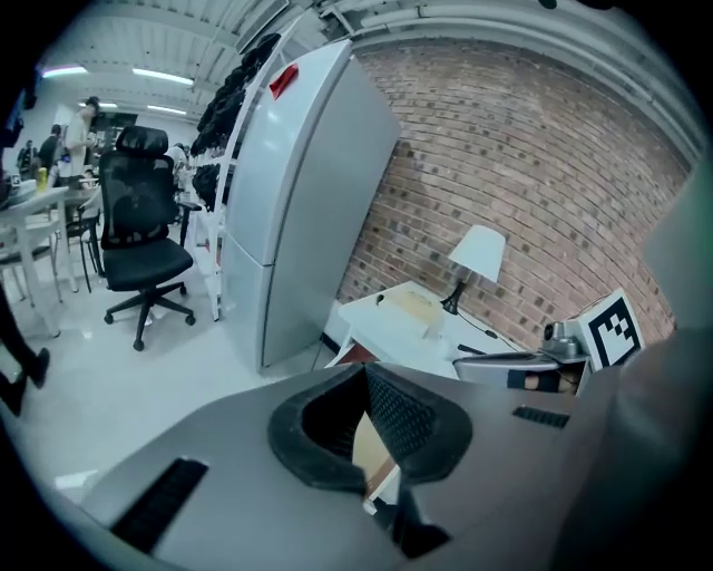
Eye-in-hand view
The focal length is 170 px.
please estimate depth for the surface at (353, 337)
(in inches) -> 17.6
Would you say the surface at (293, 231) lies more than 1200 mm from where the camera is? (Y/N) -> N.
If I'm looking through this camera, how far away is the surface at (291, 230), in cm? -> 56.9
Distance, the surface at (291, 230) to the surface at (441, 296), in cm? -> 75.0
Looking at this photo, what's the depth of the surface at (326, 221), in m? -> 0.688
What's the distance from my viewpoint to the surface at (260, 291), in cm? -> 58.5
